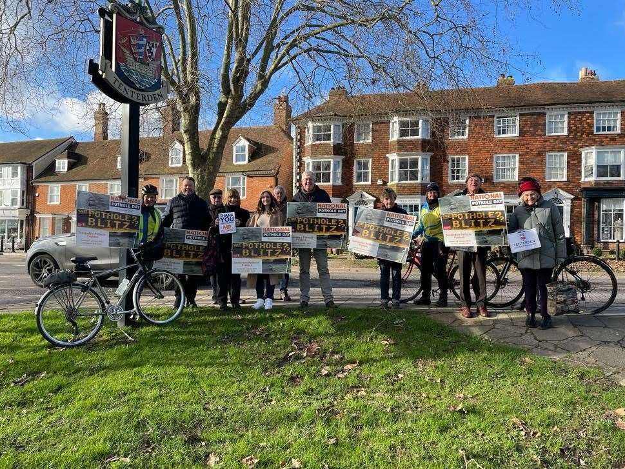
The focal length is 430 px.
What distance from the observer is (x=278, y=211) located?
6753 mm

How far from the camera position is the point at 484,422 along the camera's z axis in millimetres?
3402

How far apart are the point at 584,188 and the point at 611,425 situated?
29827 mm

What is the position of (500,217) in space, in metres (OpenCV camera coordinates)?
(2.64, -0.25, 6.03)

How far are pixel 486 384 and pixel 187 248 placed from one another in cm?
461

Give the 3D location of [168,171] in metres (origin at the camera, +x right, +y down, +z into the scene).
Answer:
(-12.25, -5.30, 36.12)

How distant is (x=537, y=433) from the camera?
3.28 meters

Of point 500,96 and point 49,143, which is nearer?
point 500,96

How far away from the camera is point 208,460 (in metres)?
3.06

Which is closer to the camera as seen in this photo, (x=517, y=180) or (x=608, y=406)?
(x=608, y=406)

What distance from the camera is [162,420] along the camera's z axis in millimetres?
3552

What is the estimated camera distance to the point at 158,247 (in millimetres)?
6336

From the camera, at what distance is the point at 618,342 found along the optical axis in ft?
16.5

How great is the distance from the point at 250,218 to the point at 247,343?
2309 mm

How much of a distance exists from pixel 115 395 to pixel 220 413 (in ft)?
3.68

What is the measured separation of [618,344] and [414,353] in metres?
2.40

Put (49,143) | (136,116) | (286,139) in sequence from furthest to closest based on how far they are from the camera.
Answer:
(49,143) → (286,139) → (136,116)

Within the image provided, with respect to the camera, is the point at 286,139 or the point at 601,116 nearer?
the point at 601,116

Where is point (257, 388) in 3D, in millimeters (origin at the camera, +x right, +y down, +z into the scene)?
(-537, 1500, 4171)

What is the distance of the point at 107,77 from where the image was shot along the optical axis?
577 cm

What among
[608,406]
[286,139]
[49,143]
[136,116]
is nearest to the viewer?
[608,406]

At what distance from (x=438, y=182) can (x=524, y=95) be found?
8.66 meters

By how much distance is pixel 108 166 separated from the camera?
3971 centimetres
